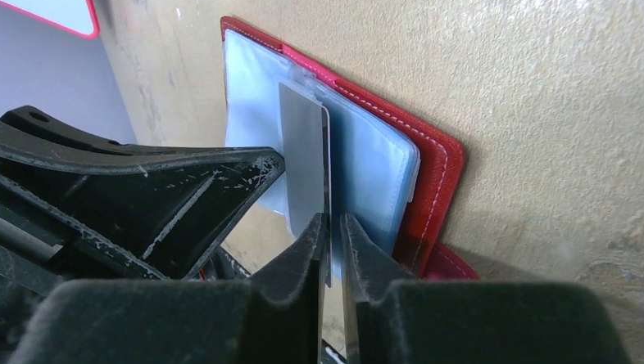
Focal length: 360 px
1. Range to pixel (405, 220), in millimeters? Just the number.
129
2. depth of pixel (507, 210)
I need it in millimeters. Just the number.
100
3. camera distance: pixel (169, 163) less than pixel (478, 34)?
no
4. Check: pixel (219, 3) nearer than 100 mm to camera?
no
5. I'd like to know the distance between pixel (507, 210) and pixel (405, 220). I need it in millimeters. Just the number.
38
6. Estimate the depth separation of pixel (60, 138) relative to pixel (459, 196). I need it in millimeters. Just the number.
49
